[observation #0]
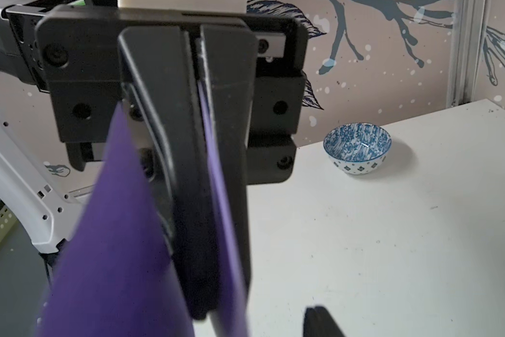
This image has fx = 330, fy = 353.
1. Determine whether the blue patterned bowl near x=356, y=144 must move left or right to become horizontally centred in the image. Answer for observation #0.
left
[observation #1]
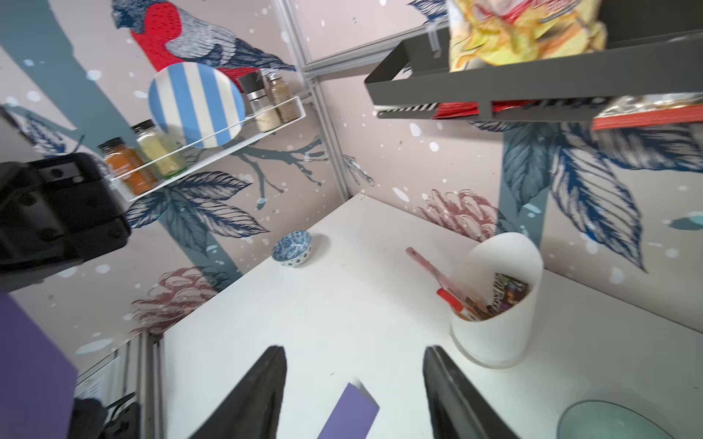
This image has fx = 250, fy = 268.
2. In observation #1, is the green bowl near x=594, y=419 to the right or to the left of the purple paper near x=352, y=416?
right
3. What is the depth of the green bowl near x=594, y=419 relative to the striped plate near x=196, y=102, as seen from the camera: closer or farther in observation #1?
closer
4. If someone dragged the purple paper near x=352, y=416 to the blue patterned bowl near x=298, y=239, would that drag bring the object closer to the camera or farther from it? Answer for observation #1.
farther
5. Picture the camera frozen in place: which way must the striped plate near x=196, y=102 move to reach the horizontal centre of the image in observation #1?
right
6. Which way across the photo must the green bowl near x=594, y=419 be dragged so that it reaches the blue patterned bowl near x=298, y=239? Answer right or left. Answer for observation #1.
left
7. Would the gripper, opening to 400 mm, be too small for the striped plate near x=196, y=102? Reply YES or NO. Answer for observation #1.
NO
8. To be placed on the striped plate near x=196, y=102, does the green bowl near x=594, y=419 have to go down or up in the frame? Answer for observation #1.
up
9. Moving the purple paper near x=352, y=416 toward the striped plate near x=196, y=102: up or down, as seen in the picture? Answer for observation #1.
up
